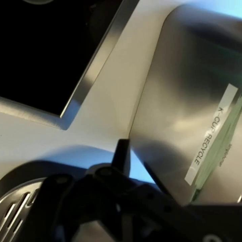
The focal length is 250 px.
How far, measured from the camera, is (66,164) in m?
0.386

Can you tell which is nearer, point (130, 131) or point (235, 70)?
point (235, 70)

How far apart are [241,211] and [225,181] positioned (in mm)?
149

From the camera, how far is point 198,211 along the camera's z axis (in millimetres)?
88

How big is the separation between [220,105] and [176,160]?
0.092 meters

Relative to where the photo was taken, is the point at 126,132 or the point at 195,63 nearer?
the point at 195,63

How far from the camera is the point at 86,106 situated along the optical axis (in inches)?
13.81

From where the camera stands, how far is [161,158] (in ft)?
1.051

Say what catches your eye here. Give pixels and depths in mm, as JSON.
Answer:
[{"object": "K-cup recycle bin", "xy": [188, 104], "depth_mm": 277}]

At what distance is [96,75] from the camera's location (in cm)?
33.3

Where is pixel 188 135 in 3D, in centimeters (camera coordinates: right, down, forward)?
(7.7, 1.7, 27.4)

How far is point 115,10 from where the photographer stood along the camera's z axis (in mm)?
301

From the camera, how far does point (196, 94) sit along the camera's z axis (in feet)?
0.874

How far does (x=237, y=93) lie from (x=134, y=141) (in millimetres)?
199

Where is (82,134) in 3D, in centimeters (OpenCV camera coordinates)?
(-5.6, 2.0, 37.1)

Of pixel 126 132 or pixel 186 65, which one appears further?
pixel 126 132

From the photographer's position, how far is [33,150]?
1.159 feet
